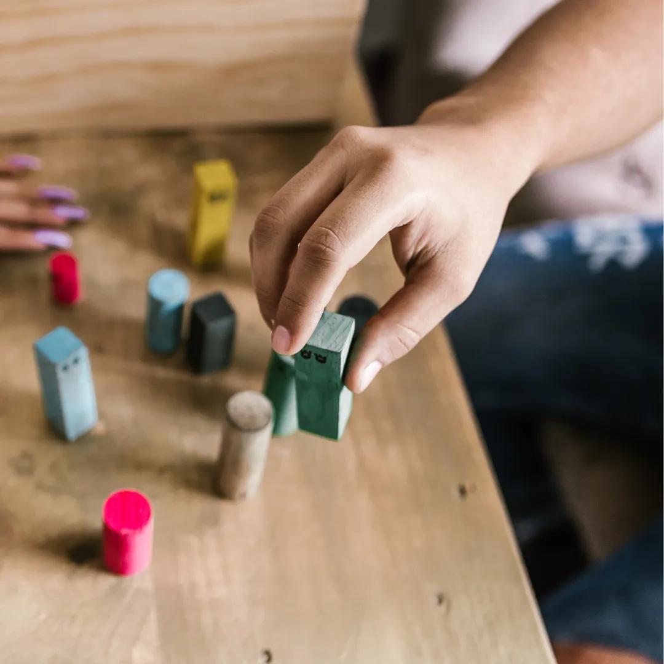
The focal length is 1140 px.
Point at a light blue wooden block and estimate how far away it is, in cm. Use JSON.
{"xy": [66, 383], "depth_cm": 49.3}
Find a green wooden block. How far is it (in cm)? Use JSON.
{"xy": [324, 378], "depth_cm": 46.9}
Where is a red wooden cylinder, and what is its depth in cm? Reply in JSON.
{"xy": [126, 532], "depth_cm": 46.3}
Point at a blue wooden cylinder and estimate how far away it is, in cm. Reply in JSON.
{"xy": [165, 310], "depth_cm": 53.8}
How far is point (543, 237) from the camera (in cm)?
68.3
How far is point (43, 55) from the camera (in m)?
0.584
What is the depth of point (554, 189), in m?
0.744
